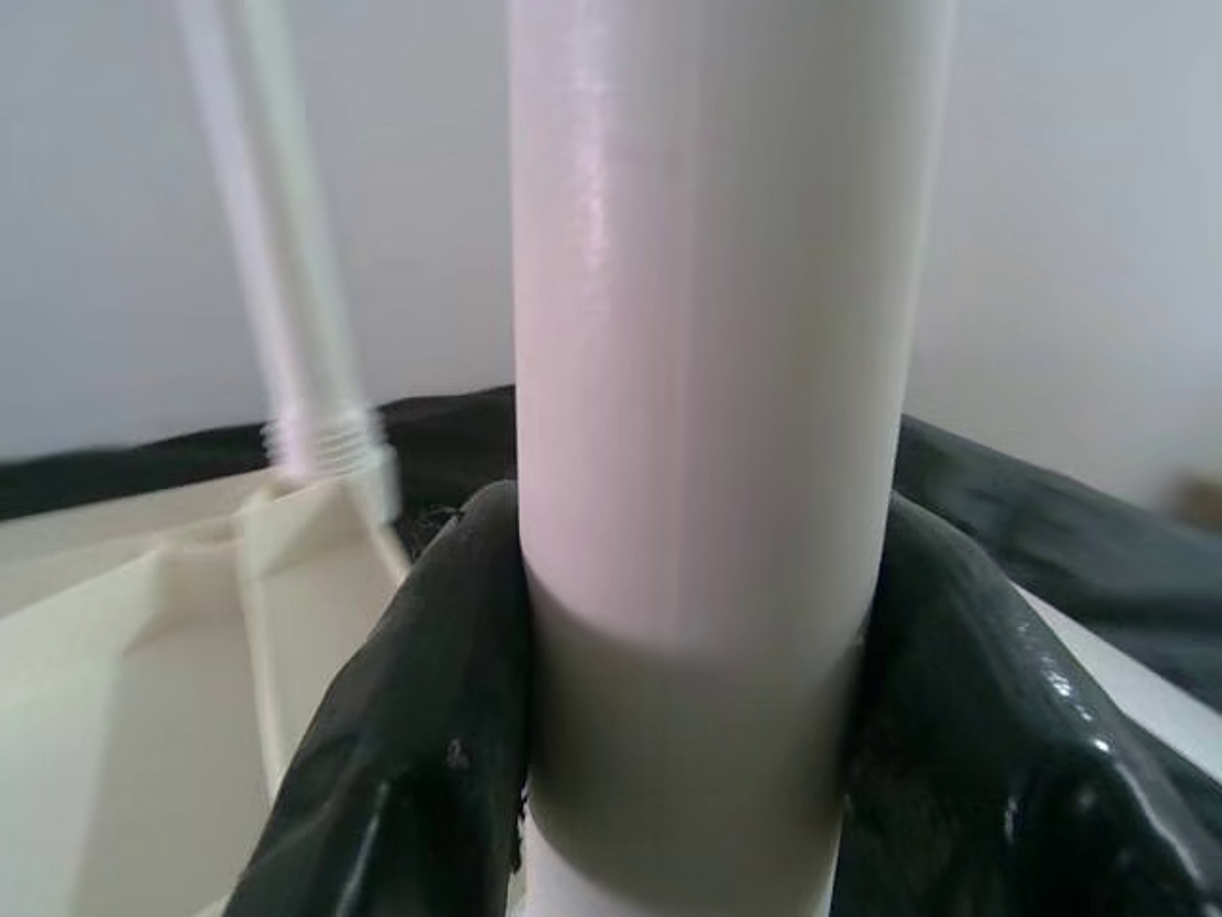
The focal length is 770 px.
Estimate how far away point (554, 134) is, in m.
0.06
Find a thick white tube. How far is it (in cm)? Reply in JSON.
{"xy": [722, 157], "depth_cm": 5.5}
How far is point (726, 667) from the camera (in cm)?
6.3
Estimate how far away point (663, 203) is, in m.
0.06
